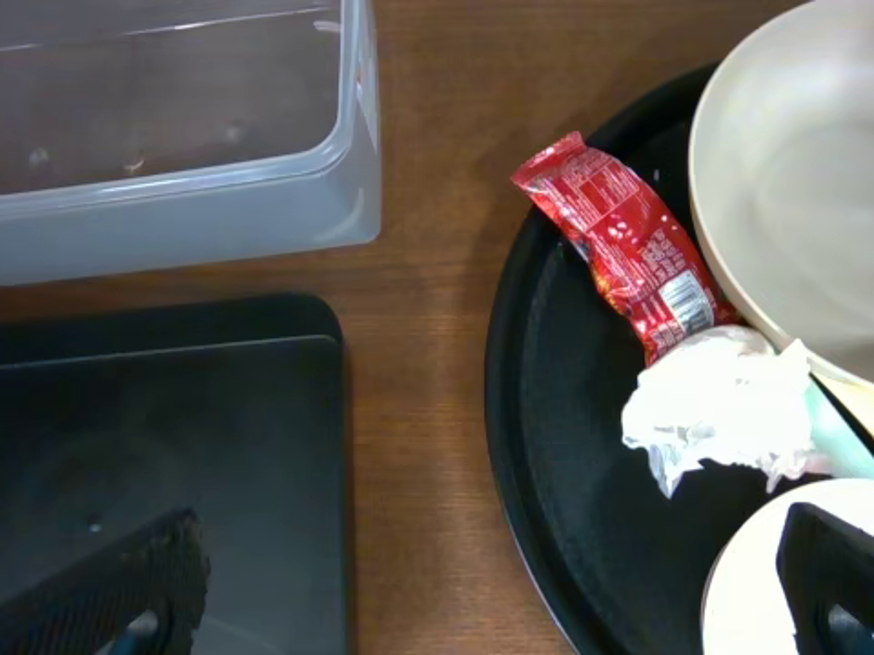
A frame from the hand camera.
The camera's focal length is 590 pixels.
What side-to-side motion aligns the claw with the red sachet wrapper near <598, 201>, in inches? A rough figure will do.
2 inches to the right.
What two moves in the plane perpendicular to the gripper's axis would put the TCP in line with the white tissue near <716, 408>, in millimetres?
92 millimetres to the right; 67 millimetres down.
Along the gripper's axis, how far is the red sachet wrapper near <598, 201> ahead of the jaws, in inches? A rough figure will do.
8 inches.
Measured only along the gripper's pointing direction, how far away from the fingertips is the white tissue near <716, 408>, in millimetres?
136 millimetres.
